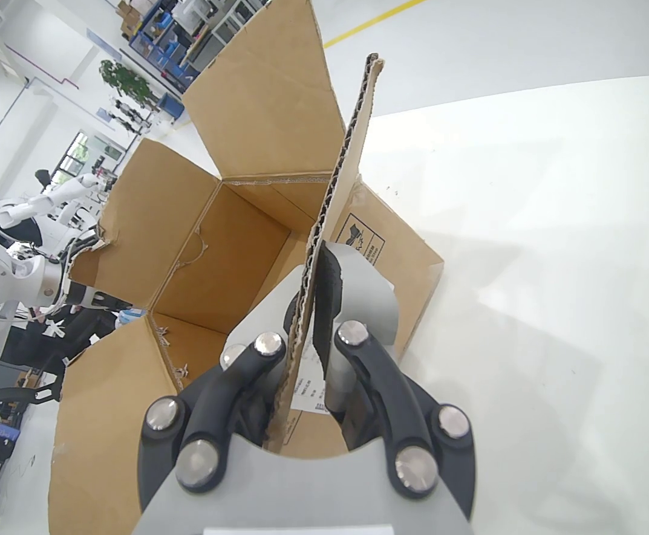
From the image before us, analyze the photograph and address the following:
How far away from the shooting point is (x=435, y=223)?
1.168 feet

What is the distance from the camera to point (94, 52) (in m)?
5.043

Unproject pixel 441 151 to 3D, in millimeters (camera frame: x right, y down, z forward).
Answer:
(157, -159, 396)

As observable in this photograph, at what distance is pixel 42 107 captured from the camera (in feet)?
17.369

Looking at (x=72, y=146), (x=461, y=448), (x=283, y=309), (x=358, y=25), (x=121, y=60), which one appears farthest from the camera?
(x=72, y=146)

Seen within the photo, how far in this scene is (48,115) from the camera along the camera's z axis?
538.4cm

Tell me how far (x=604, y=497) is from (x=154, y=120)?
7.567m

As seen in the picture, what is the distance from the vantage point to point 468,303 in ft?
0.951

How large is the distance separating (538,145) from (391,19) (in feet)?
7.601

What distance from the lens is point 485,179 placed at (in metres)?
0.335

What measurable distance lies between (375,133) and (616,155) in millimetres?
338

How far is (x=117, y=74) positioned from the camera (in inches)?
191.87

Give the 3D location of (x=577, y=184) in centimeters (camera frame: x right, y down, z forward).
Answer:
(24.0, -7.9, 26.7)

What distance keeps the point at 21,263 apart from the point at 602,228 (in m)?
0.695

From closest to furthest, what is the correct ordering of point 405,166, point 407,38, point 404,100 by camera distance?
point 405,166, point 404,100, point 407,38

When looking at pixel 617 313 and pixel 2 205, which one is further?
pixel 2 205

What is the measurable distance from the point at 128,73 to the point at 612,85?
682.2cm

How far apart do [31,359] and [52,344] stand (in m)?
0.134

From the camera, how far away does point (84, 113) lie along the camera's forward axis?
5.541m

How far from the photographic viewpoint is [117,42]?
424.8 centimetres

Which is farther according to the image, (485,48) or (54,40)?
(54,40)

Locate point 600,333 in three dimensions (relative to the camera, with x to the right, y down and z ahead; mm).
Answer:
(211, 51, 214)

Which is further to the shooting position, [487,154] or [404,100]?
[404,100]
